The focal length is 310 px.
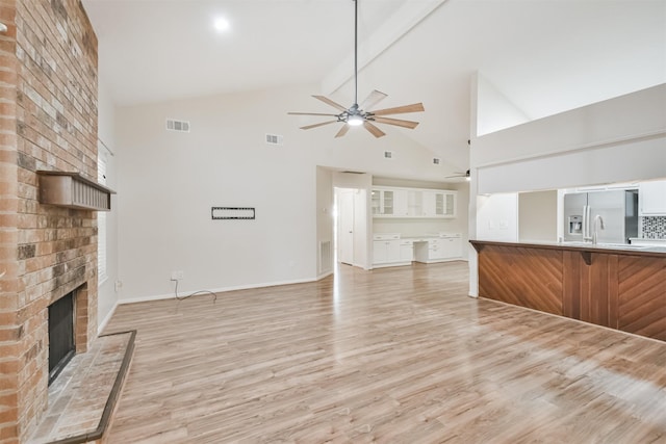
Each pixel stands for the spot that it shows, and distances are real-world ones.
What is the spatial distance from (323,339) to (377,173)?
16.7 feet

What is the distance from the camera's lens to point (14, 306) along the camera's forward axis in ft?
5.16

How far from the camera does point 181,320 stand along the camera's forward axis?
4.02 meters

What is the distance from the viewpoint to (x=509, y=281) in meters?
4.66

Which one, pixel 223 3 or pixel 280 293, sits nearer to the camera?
pixel 223 3

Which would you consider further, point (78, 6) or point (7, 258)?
point (78, 6)

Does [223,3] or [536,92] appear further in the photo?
[536,92]

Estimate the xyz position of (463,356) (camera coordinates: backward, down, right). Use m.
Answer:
(-2.91, 1.26, 1.23)

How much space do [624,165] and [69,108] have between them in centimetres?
536

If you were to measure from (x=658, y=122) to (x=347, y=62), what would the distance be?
4161mm

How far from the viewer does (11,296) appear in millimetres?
1571

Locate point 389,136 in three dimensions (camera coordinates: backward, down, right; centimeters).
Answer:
(-761, -210, 140)

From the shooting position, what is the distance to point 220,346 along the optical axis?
3.20 meters

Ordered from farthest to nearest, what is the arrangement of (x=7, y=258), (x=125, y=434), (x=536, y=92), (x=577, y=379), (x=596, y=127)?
(x=536, y=92), (x=596, y=127), (x=577, y=379), (x=125, y=434), (x=7, y=258)

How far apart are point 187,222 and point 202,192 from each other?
0.56 meters

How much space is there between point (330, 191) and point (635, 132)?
522 cm

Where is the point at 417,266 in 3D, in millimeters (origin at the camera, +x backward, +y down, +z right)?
(-8438, 1222, 2316)

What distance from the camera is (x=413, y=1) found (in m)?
4.00

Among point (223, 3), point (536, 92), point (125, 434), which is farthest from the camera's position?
point (536, 92)

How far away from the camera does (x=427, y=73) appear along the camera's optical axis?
17.2 feet

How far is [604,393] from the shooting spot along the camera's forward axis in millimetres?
2291

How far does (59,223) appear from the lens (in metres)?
2.16

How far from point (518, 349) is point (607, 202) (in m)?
3.52
